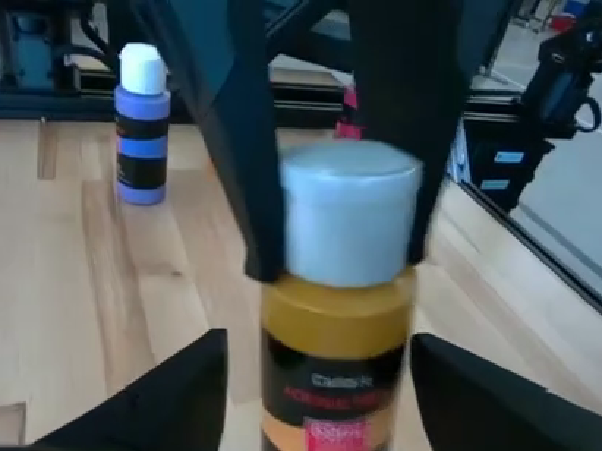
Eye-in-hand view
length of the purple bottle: 10.1 centimeters
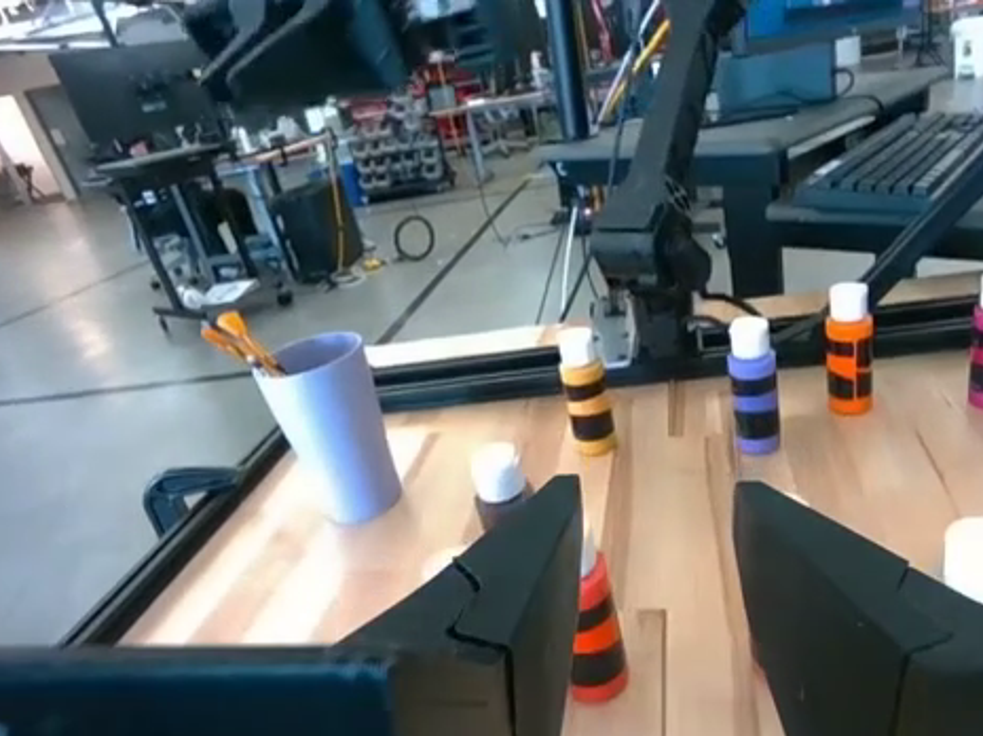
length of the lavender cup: 14.2 centimeters
